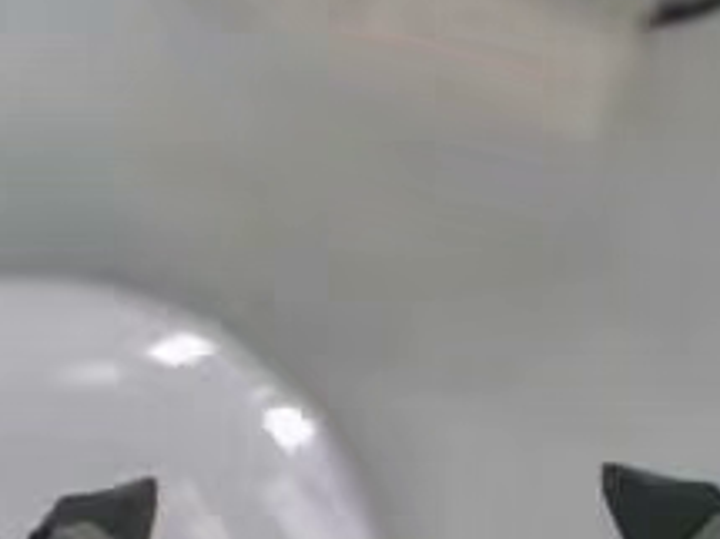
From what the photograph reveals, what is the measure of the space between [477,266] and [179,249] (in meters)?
0.14

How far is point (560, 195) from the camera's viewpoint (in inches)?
20.45

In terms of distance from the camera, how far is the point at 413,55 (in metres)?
0.28

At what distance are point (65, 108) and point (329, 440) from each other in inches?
6.77

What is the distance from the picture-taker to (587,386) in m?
0.53

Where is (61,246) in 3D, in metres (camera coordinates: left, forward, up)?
(0.120, 0.441, 0.009)

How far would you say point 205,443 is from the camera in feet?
1.48

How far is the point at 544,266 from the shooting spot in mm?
518

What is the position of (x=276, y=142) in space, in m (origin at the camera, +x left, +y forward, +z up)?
(0.036, 0.470, 0.054)

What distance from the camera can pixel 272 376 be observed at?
44.6cm

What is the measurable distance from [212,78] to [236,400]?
13.3 centimetres

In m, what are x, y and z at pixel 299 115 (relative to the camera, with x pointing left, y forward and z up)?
(0.026, 0.473, 0.066)

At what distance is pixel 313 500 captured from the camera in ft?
1.51

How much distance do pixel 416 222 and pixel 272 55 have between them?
0.320ft

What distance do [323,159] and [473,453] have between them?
0.15 meters

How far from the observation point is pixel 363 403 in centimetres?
48.9

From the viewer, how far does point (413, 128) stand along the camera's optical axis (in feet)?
1.61
